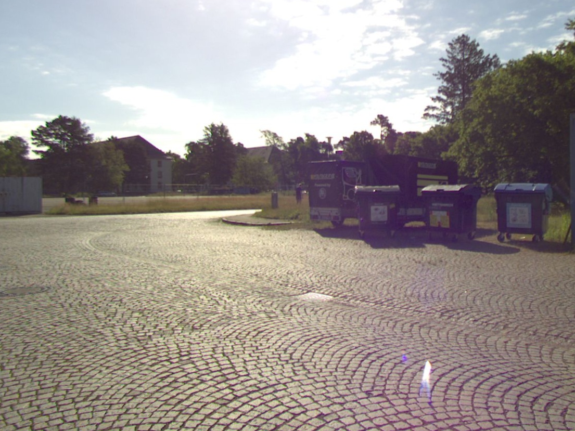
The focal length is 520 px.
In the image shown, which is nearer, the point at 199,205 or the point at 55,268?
the point at 55,268

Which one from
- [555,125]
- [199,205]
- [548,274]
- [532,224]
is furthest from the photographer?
[199,205]

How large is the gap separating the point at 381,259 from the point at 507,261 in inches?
101

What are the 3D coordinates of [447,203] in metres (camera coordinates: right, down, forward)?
(4.07, -0.30, 12.83)

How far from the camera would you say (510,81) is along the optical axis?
31.4m

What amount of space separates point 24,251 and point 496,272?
11672 mm

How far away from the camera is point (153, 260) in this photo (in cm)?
1237

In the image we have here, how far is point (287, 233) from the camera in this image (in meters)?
18.0

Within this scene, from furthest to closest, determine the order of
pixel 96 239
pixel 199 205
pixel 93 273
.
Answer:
1. pixel 199 205
2. pixel 96 239
3. pixel 93 273

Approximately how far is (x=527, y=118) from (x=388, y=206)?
67.0 ft

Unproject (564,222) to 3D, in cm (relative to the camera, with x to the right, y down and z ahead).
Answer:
(831, 24, 1480)

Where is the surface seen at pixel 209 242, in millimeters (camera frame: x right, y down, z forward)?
(-2200, 743, 15542)

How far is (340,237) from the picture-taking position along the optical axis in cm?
1605

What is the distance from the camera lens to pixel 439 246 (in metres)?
12.8

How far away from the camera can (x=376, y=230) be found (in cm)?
1408

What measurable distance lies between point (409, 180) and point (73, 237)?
11.3m

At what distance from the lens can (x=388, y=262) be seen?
10560mm

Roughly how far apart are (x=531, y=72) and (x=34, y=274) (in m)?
31.1

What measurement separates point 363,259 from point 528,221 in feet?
14.5

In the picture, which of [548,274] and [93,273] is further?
[93,273]

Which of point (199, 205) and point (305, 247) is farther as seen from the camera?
point (199, 205)

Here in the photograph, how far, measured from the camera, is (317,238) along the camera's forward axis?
15749mm

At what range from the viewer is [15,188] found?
37800mm
